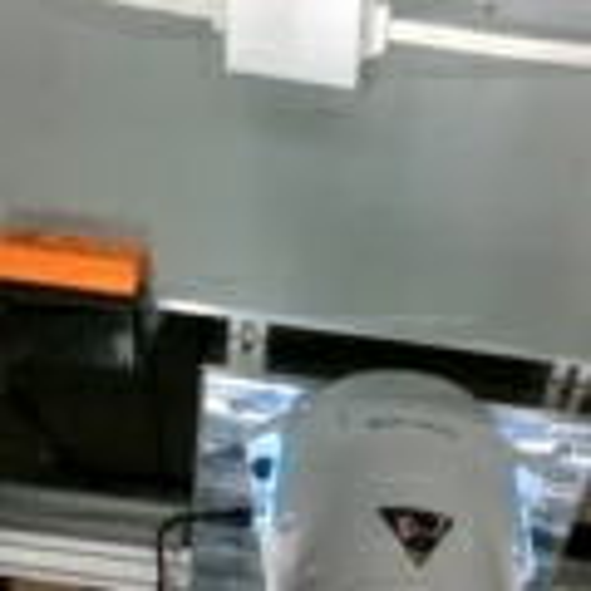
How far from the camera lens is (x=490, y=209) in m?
0.28

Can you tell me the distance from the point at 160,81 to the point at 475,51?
0.365ft

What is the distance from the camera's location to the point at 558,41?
25.0 cm

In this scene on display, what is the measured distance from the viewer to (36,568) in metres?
0.59

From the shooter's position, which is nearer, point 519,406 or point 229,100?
point 229,100

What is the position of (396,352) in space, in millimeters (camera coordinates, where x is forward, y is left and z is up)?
(455, -47, -20)

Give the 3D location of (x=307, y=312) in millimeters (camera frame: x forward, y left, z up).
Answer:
(313, 5, 2)

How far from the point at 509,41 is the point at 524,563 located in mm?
269

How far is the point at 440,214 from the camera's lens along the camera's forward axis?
0.940 ft

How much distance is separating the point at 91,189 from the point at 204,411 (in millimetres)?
212

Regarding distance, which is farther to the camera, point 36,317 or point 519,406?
point 519,406

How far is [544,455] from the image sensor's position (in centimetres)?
46.6

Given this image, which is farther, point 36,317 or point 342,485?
point 342,485

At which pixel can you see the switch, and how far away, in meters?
(297, 36), 0.234 meters

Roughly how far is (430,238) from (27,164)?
159mm

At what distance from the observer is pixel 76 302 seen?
0.30 meters

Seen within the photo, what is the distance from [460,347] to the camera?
0.32 metres

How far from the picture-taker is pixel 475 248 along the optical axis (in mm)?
292
